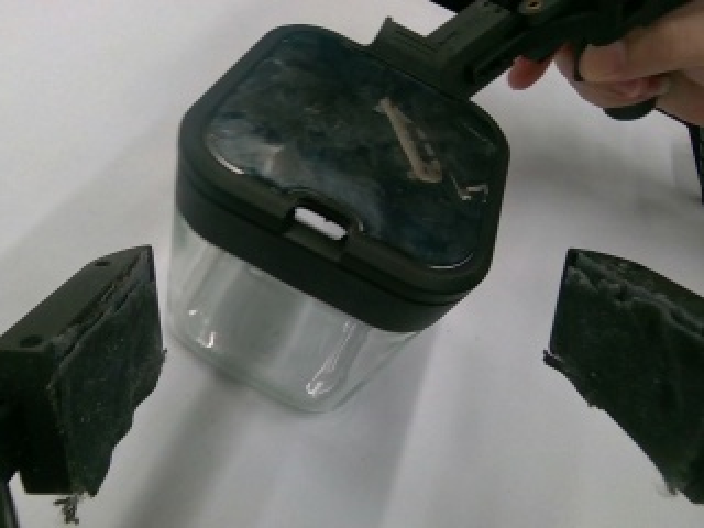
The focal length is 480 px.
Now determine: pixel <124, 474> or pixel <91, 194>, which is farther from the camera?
Pixel <91, 194>

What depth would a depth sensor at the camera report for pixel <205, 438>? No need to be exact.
144 mm

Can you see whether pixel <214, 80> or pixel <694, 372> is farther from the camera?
Pixel <214, 80>

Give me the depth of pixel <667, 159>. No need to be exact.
356 mm

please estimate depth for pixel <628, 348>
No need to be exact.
80 mm

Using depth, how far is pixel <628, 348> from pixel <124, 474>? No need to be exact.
129 mm

